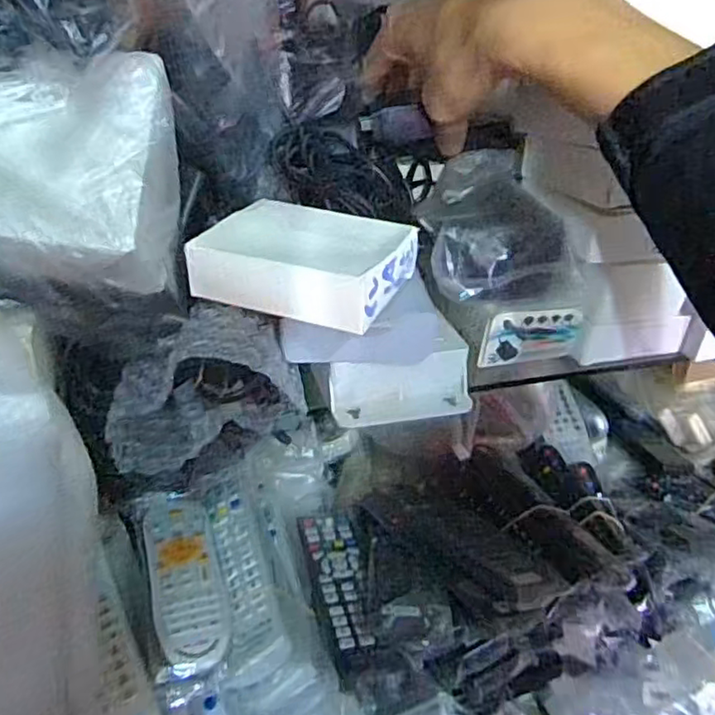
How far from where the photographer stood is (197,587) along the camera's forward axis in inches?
16.12

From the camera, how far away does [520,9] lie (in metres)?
0.288

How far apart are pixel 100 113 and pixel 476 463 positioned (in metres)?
0.418

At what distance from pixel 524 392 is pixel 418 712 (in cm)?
30.8

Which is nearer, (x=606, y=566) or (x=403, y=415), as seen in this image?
(x=403, y=415)

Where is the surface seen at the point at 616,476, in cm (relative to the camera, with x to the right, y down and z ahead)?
(27.3, 12.5, 66.5)

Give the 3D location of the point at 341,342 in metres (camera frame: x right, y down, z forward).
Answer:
(-0.008, -0.008, 0.326)

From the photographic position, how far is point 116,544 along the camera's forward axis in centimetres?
44.5

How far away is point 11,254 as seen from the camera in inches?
10.08

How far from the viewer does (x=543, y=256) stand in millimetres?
379

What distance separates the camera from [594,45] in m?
0.274

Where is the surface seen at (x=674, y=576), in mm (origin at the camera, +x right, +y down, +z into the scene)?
(269, 186, 535)

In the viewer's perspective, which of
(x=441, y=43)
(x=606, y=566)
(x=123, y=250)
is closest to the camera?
(x=123, y=250)

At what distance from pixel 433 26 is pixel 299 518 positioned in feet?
1.306

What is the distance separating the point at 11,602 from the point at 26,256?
7.83 inches

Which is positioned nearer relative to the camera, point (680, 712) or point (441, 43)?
point (441, 43)

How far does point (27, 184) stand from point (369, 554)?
14.38 inches

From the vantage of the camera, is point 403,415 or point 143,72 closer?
point 143,72

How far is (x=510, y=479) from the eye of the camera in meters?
0.555

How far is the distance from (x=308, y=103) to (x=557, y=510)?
369 mm

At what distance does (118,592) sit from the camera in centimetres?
40.4

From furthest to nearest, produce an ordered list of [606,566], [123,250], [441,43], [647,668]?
[647,668] > [606,566] > [441,43] > [123,250]

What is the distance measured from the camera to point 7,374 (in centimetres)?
8.4
